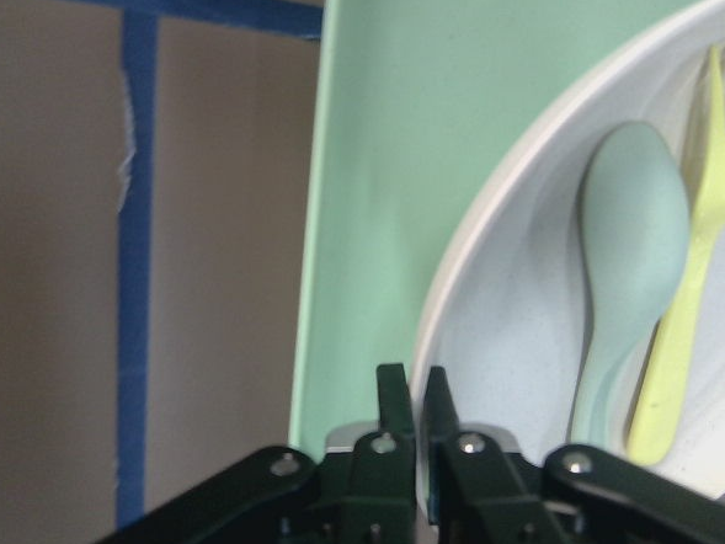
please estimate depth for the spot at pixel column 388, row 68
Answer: 21.0 centimeters
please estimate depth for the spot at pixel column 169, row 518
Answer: 9.2 centimeters
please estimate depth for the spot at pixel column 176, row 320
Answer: 21.7 centimeters
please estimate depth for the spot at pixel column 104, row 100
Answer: 18.2 centimeters
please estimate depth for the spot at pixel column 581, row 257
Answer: 18.0 centimeters
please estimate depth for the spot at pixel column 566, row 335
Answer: 18.9 centimeters
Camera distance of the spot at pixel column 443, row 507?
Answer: 11.5 centimeters
